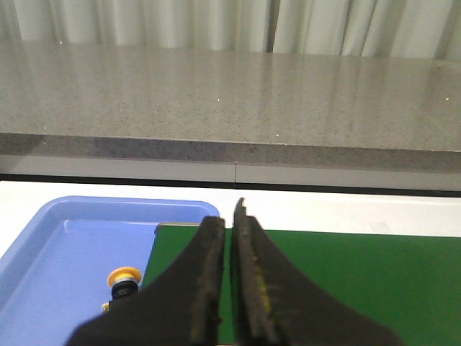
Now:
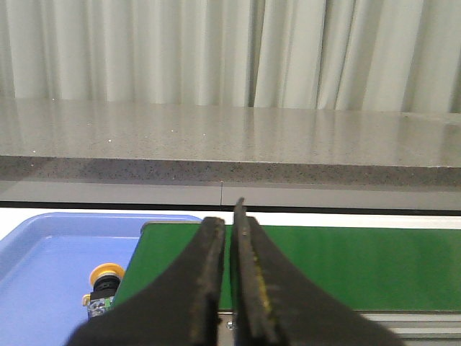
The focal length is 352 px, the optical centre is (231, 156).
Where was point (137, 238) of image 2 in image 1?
[152, 223]
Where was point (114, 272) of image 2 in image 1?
[132, 276]
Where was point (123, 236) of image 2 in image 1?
[140, 222]
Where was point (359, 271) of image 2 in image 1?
[370, 294]
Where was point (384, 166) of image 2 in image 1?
[408, 150]
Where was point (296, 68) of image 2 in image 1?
[322, 9]
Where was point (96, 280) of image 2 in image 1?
[114, 284]
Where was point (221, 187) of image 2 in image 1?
[235, 166]
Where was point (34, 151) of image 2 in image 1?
[45, 126]
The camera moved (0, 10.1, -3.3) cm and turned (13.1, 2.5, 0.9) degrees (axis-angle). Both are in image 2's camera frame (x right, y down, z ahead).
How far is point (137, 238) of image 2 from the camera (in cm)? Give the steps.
In image 1: (152, 223)
Lens distortion: small
With the camera's turn undone = (152, 223) rotated by (-13.1, -2.5, -0.9) degrees = (131, 315)
Shift in y = 315 - 238 = 77 px
Pixels from centre = 315 - 156 = 159 px
Depth = (focal length * move down - pixels from centre * move ahead) / shift = (352 * 10.1 - 159 * (-3.3)) / 77 = (3555.2 - (-524.7)) / 77 = 4079.9 / 77 = 53.0 cm
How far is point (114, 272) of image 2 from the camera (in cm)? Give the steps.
In image 1: (132, 276)
Lens distortion: small
With the camera's turn undone = (132, 276) rotated by (-13.1, -2.5, -0.9) degrees = (105, 380)
Shift in y = 380 - 272 = 108 px
Pixels from centre = 380 - 156 = 224 px
Depth = (focal length * move down - pixels from centre * move ahead) / shift = (352 * 10.1 - 224 * (-3.3)) / 108 = (3555.2 - (-739.2)) / 108 = 4294.4 / 108 = 39.8 cm
